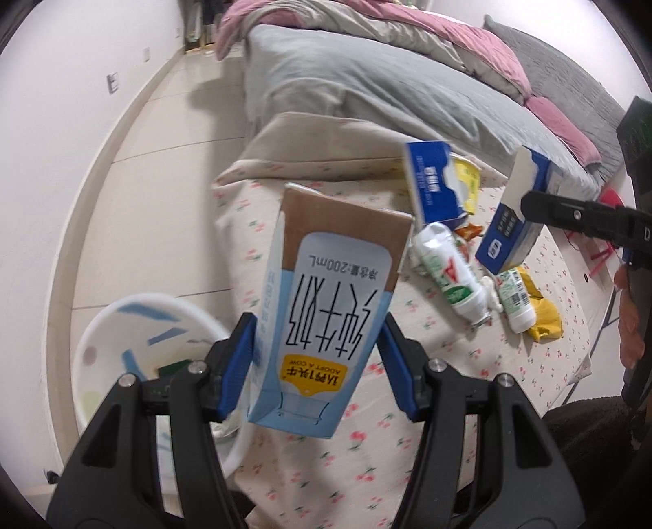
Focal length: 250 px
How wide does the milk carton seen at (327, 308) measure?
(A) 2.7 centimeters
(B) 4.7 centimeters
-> B
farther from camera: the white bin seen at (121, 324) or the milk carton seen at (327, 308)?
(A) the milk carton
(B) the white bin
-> B
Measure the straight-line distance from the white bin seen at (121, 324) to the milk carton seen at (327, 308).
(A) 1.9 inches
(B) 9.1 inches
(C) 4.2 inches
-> B
